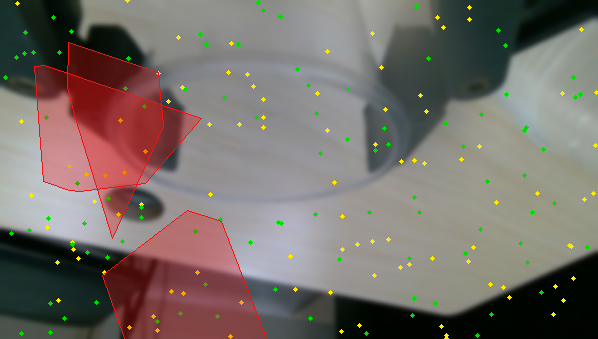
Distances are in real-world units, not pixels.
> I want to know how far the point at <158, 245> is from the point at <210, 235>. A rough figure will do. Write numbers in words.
six centimetres
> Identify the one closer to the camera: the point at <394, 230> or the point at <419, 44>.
the point at <419, 44>
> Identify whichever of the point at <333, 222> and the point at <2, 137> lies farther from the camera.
the point at <333, 222>
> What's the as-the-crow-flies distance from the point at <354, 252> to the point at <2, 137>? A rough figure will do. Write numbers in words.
thirty-three centimetres
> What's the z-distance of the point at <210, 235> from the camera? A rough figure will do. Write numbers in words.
thirty-one centimetres
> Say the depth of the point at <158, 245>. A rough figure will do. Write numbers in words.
thirty-two centimetres
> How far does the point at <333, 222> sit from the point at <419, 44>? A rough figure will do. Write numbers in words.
twenty-five centimetres
